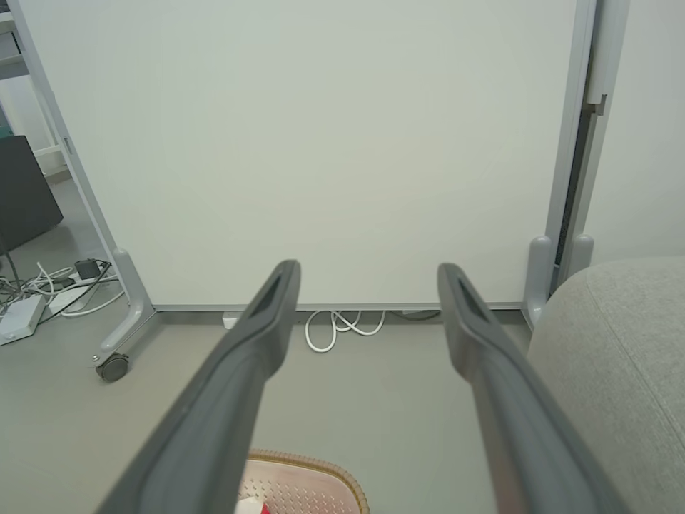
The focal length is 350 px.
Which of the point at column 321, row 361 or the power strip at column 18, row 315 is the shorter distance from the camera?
The point at column 321, row 361.
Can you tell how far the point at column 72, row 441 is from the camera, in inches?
Approx. 27.6 inches.
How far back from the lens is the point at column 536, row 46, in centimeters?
Approx. 51.5 centimeters.
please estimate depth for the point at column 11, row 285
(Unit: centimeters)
Approx. 133.3 centimeters.
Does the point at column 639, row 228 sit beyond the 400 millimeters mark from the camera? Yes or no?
Yes.
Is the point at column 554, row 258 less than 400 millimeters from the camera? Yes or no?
No.
